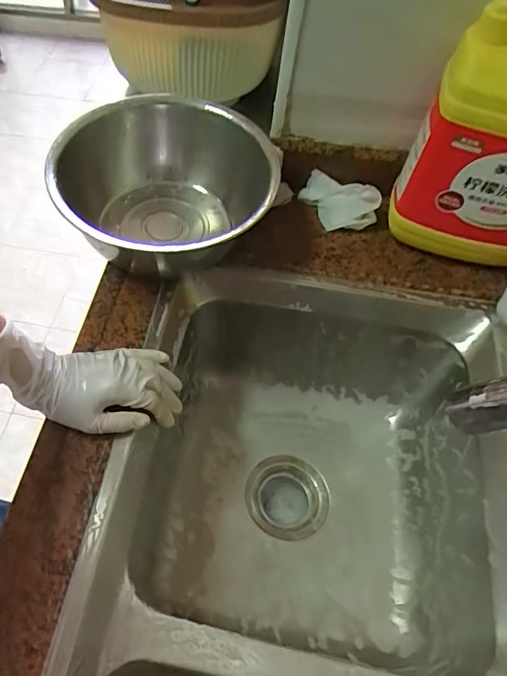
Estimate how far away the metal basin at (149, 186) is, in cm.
59.4
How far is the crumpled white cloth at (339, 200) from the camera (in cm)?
63.0
